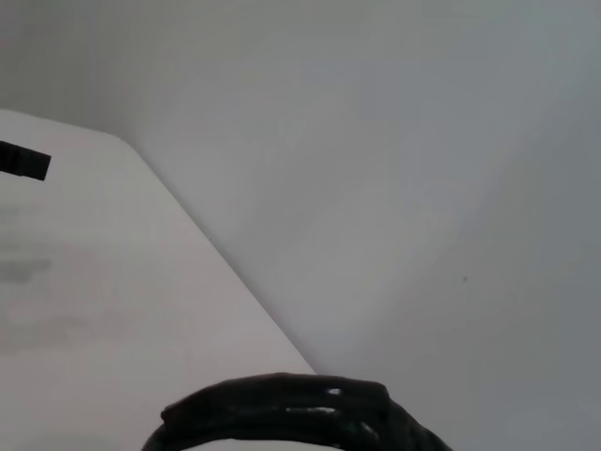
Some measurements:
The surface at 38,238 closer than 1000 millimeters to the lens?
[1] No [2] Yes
[2] Yes
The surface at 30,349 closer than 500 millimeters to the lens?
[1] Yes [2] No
[1] Yes
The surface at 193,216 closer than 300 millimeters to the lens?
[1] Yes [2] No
[2] No
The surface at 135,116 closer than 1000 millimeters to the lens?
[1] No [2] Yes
[2] Yes
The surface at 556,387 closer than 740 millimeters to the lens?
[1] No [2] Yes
[2] Yes
